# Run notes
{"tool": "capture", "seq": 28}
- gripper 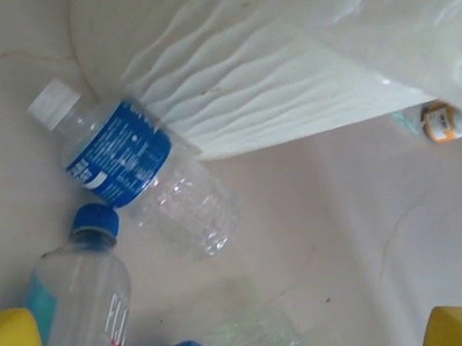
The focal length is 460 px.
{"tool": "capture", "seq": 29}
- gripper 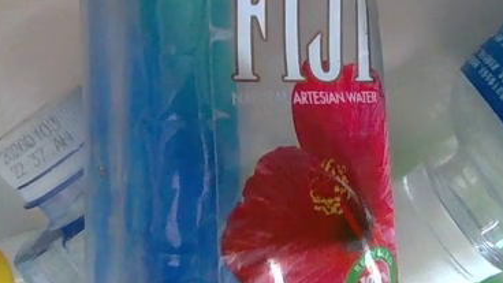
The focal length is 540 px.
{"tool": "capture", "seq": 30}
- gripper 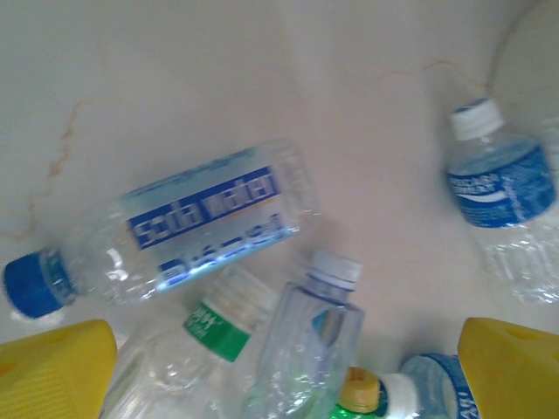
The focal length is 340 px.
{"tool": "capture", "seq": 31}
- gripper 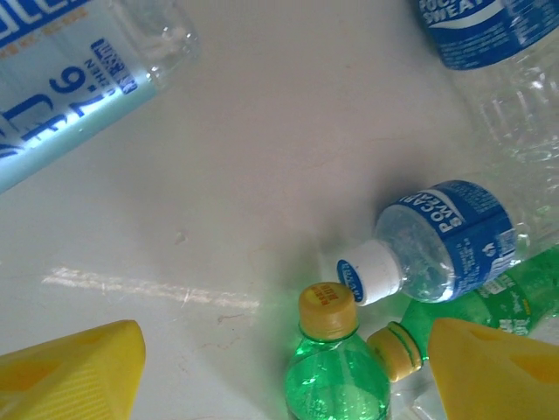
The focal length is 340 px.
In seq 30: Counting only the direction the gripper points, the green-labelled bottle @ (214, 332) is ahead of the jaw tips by 8 centimeters.
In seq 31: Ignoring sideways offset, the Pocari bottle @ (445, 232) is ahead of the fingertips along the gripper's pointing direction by 8 centimeters.
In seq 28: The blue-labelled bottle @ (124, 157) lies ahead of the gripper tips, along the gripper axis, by 19 centimeters.
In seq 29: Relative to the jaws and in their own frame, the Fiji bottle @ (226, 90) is 1 centimeter left, 3 centimeters up and 1 centimeter forward.
